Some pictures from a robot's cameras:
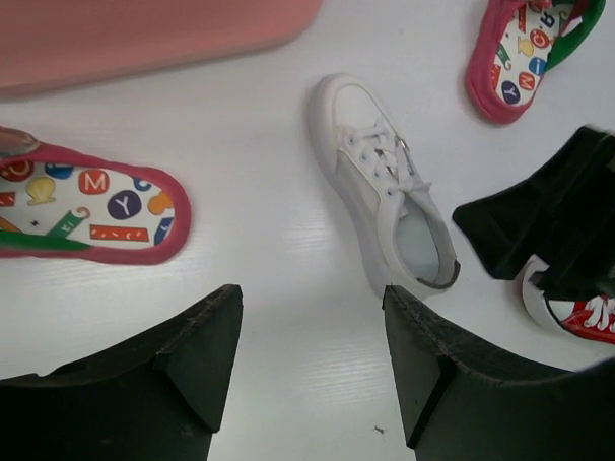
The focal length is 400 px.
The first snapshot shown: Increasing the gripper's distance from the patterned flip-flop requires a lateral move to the right.
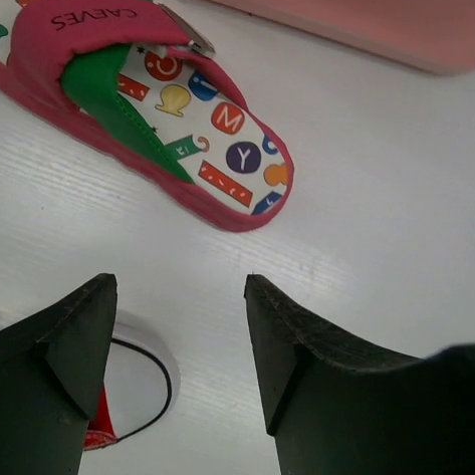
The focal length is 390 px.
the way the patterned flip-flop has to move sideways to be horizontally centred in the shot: right.
